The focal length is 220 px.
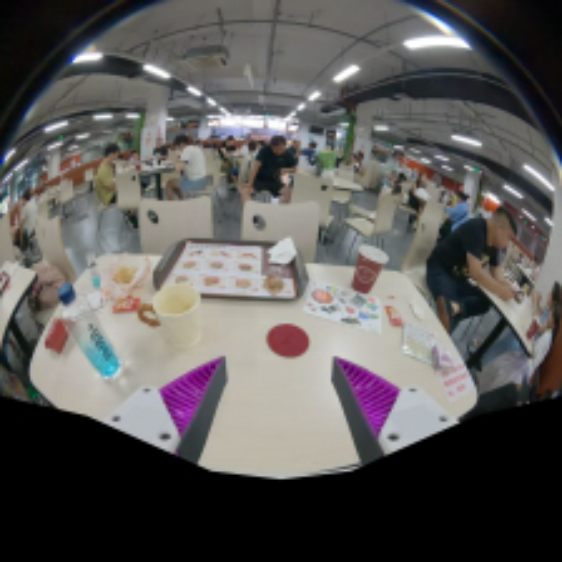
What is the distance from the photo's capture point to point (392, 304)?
599mm

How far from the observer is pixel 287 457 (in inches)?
9.95

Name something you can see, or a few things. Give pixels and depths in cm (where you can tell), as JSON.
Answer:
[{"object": "printed sheet", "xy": [344, 307], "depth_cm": 56.4}, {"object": "round red coaster", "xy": [289, 339], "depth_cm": 45.5}, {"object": "white table", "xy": [277, 415], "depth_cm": 31.6}, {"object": "cream-coloured cup", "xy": [176, 312]}, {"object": "person", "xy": [477, 252]}, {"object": "brownish cup", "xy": [370, 267], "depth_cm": 56.6}]

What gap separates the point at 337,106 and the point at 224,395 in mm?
7774

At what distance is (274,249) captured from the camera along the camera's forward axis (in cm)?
71.1

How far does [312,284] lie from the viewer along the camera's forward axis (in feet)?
2.052

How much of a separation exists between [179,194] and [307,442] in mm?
3144

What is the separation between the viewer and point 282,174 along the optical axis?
2.484 m

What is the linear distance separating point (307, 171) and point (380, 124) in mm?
6037

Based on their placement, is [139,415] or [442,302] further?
[442,302]

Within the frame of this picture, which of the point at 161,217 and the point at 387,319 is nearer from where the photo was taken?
the point at 387,319

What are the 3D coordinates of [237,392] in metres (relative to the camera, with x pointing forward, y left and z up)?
(0.341, 0.079, -0.197)

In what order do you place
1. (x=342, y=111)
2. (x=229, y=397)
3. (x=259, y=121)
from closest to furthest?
(x=229, y=397) → (x=342, y=111) → (x=259, y=121)

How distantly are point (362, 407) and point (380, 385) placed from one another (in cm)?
2.3

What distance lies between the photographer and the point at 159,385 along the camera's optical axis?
317 mm

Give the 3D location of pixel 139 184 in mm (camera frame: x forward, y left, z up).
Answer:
(1682, 1430, 954)

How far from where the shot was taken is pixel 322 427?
302 mm

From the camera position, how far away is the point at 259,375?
0.378m
